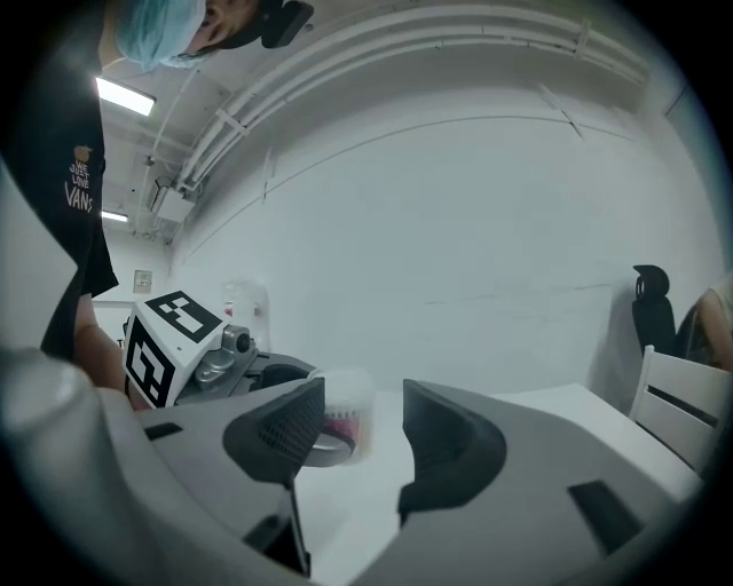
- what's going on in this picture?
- it's a fisheye view past two dark gripper fingers toward a white table and wall, with a person in a face mask and black t-shirt standing on the left.
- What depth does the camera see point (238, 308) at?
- ~1.023 meters
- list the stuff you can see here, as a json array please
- ["gripper fingers", "white table", "clear container-like object", "second gripper device", "white block with black square markers", "person in a face mask and black t-shirt", "white chair", "black chair with headrest", "part of another person", "ceiling lights", "pipes", "white wall"]
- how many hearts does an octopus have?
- an octopus has three hearts.
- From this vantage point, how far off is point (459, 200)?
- ~0.708 meters
